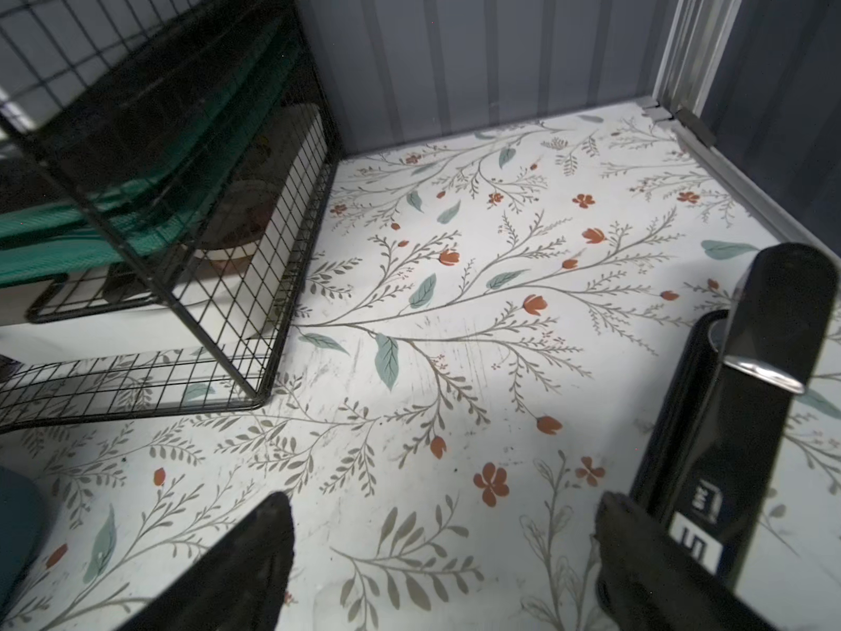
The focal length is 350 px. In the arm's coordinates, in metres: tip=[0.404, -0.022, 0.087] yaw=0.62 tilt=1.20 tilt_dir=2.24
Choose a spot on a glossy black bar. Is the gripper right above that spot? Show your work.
Glossy black bar: at (742, 393)
Where the gripper would land: (475, 565)
Offset right in the image ≈ 0.107 m
Offset up in the image ≈ 0.042 m
Image right, in the arm's axes = (cos(yaw), sin(yaw)) = (cos(0.62), sin(0.62)) = (0.814, 0.581)
Image up, in the arm's axes = (-sin(yaw), cos(yaw)) = (-0.581, 0.814)
Move = offset right × image right + offset up × image up = 0.107 × (0.814, 0.581) + 0.042 × (-0.581, 0.814) = (0.063, 0.096) m
Goal = tip + move = (0.404, -0.022) + (0.063, 0.096) = (0.467, 0.074) m
Distance to move = √(0.063² + 0.096²) = 0.115 m
Lined up (within 0.02 m)? 0.115 ≥ 0.02, so no
